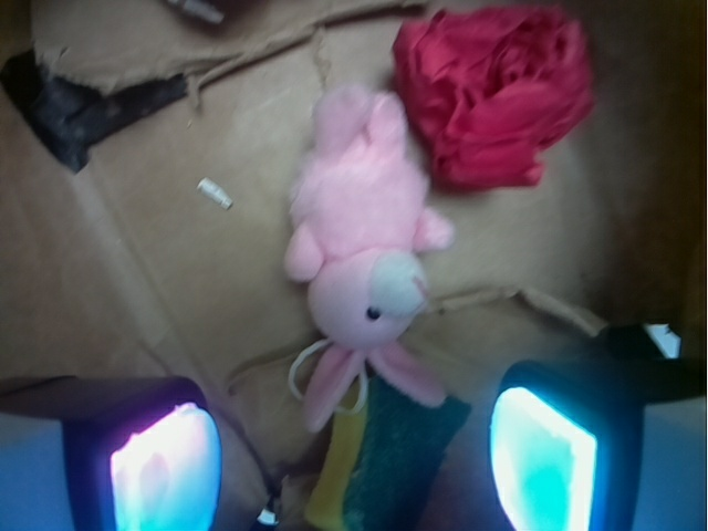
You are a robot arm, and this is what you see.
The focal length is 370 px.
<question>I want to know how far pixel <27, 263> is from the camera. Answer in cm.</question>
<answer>11.1 centimeters</answer>
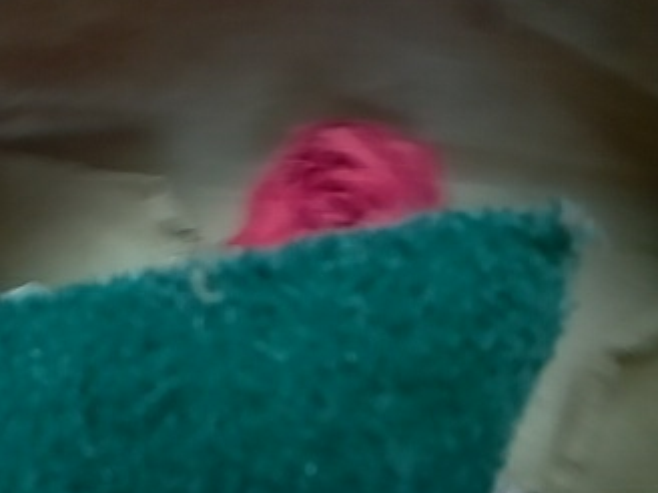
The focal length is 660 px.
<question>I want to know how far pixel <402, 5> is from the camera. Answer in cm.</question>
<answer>16.9 centimeters</answer>
